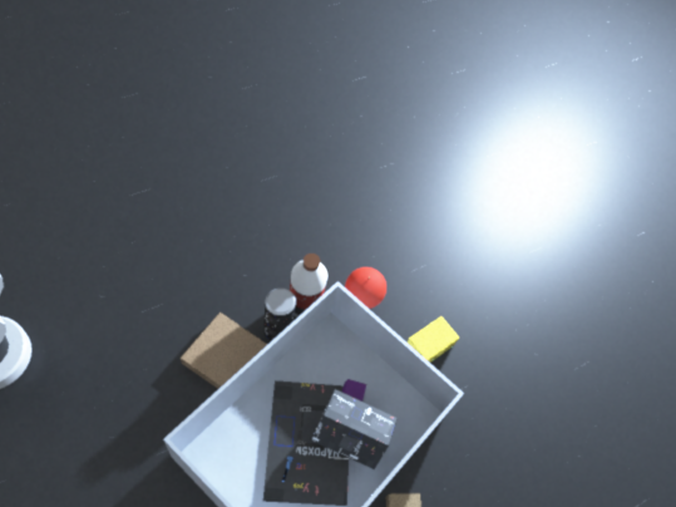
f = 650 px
What's the depth of the spot at (x=223, y=478) in this frame?

3.6 feet

Guess how far the spot at (x=378, y=358) is from the lens.

4.1 feet

As seen in the photo, which lies farther from the camera: the can @ (x=279, y=311) or the spot at (x=404, y=137)?

The spot at (x=404, y=137)

Depth of the sponge @ (x=434, y=340) from the viewer?

4.1 feet

